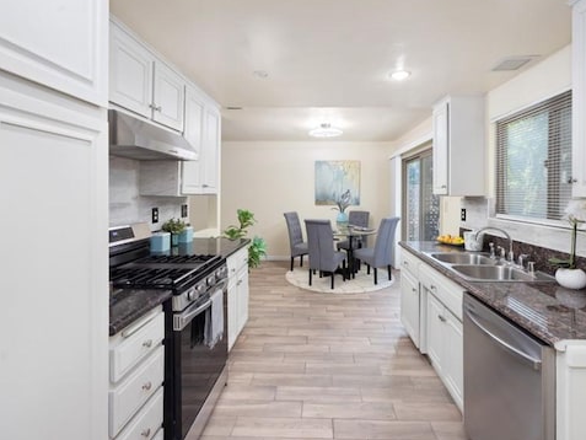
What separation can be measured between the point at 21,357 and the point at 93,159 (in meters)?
0.58

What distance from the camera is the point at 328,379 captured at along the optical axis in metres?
2.42

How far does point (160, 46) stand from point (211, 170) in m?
1.27

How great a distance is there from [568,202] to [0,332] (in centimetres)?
270

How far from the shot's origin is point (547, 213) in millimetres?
2106

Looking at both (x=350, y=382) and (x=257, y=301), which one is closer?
(x=350, y=382)

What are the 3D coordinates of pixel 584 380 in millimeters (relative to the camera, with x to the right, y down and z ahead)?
(1011, 554, 1061)

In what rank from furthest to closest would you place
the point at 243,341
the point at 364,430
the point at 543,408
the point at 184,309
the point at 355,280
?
1. the point at 355,280
2. the point at 243,341
3. the point at 364,430
4. the point at 184,309
5. the point at 543,408

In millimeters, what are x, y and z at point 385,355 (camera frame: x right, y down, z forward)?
(801, 1160, 2735)

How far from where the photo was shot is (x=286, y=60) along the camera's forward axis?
2.16m

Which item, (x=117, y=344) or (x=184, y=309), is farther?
(x=184, y=309)

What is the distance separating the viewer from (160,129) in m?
1.99

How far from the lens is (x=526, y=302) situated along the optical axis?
4.63 ft

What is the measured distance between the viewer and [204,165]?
9.72 feet

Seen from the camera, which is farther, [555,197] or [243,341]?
[243,341]

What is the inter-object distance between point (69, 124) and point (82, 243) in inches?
14.1

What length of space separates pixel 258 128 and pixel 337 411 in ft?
13.7

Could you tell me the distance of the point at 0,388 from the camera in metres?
0.80

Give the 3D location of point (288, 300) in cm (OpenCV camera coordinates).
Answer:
(-5, 103, 418)

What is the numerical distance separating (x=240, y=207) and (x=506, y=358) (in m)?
5.68

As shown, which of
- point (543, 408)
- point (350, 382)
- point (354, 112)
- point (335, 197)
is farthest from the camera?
point (335, 197)

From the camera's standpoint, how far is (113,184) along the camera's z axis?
220cm

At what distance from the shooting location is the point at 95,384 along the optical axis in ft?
3.61
